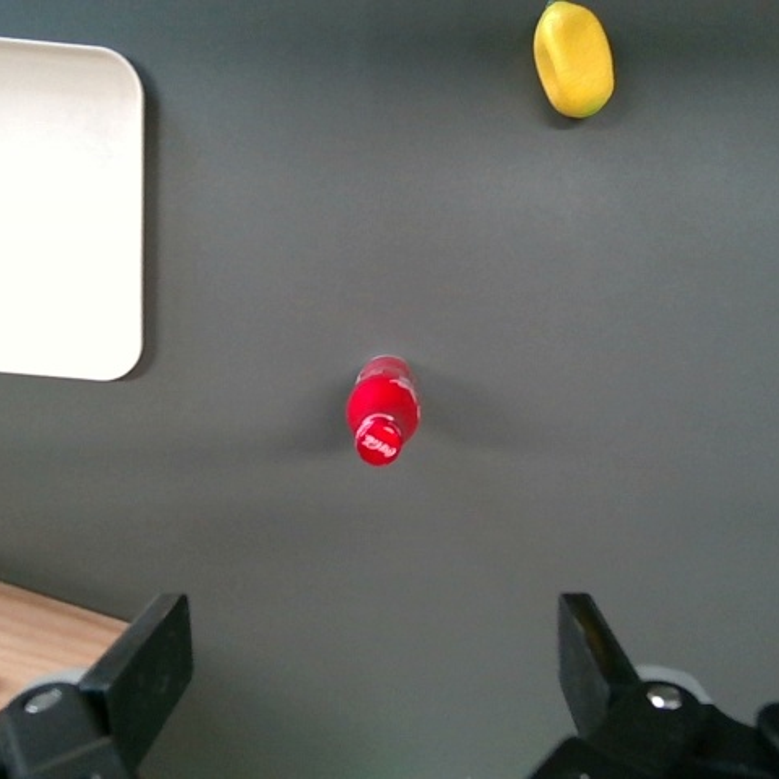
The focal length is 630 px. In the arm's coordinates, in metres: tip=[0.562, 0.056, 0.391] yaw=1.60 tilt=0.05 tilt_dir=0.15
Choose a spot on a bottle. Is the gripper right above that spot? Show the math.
Bottle: at (383, 413)
Where the gripper would land: (389, 411)
Error right in the image: about -0.004 m
Error up in the image: about 0.000 m
Image right, in the arm's axes = (cos(yaw), sin(yaw)) = (cos(1.60), sin(1.60)) = (-0.029, 1.000)
Image up, in the arm's axes = (-sin(yaw), cos(yaw)) = (-1.000, -0.029)
Move = error right * image right + error up * image up = -0.004 * (-0.029, 1.000) + 0.000 * (-1.000, -0.029) = (0.000, -0.004) m
Goal = tip + move = (0.562, 0.056) + (0.000, -0.004) = (0.562, 0.052) m
Length of the move = sqrt(0.000^2 + (-0.004)^2) = 0.004 m
Lined up (within 0.02 m)? 0.004 < 0.02, so yes
